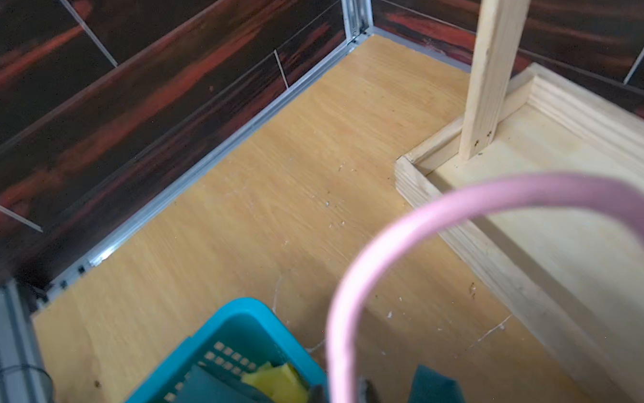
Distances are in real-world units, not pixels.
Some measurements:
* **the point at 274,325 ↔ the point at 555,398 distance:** 0.262 meters
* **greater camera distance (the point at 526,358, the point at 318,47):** the point at 318,47
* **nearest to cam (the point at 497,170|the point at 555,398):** the point at 555,398
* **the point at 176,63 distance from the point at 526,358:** 0.575 meters
